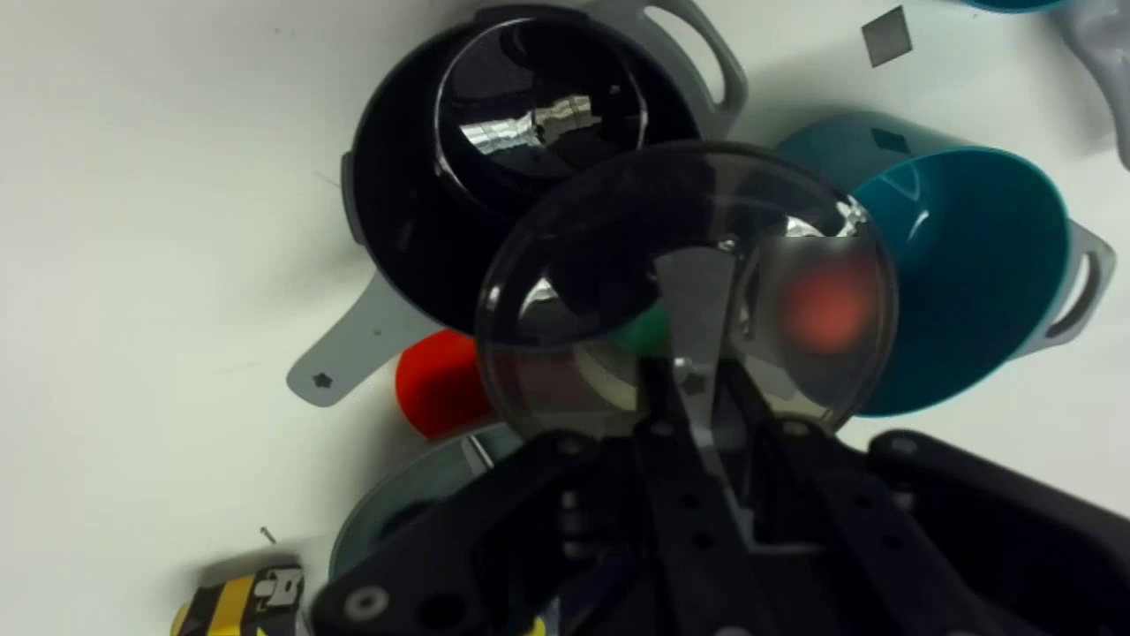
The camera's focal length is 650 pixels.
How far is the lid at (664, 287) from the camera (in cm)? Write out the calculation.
True size ≈ 10.3 cm
Edge pixels: (481, 294), (893, 280)
Size in the image = √((893 - 481)² + (294 - 280)²) = 412 px
Distance = focal length · true size / size in the image = 650 · 10.3 / 412 = 16.3 cm
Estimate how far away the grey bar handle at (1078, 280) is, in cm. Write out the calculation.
True size ≈ 4.7 cm
Edge pixels: (1050, 346), (1097, 237)
Size in the image = √((1097 - 1050)² + (346 - 237)²) = 119 px
Distance = focal length · true size / size in the image = 650 · 4.7 / 119 = 25.7 cm
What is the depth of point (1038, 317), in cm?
25.7
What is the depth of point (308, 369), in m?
0.254
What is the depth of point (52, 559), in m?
0.369
